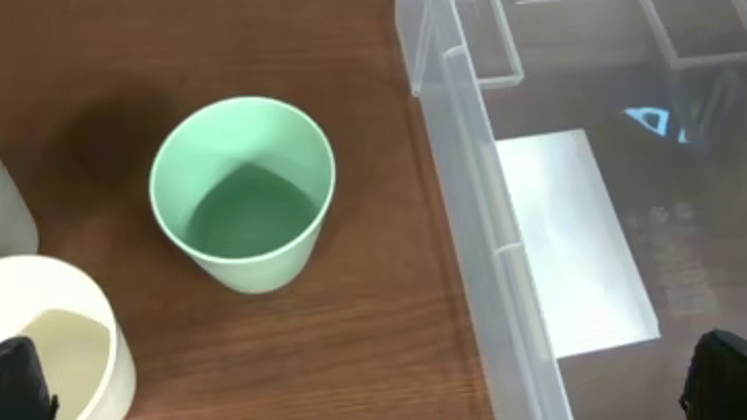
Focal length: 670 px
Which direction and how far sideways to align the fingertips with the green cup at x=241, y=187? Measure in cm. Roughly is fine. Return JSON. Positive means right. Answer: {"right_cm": -7}
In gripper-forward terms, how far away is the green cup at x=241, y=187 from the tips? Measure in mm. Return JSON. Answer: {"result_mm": 234}
